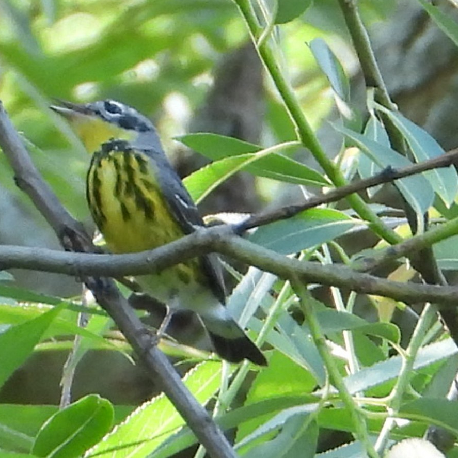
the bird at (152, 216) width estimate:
3.9 centimetres
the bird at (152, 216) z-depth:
66.6 centimetres
